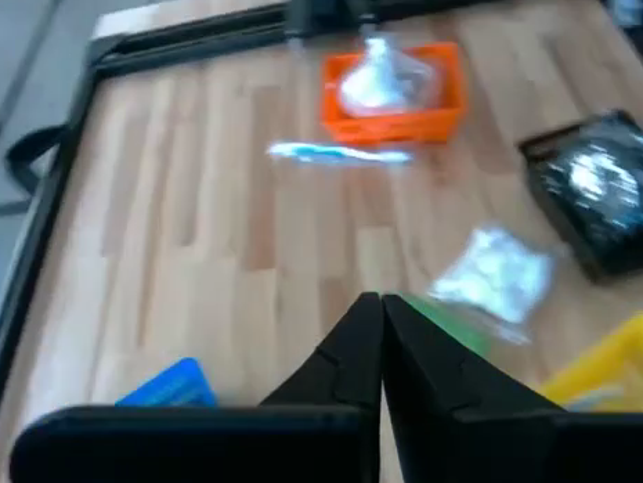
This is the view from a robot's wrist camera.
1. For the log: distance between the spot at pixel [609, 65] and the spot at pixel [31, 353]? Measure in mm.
734 mm.
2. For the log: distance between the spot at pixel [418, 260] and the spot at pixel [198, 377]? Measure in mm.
229 mm.
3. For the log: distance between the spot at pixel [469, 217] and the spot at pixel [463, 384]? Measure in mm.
416 mm.
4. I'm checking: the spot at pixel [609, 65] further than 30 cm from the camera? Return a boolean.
True
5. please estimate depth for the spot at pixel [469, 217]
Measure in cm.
45.5 cm.
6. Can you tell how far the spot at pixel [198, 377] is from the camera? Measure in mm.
373 mm.
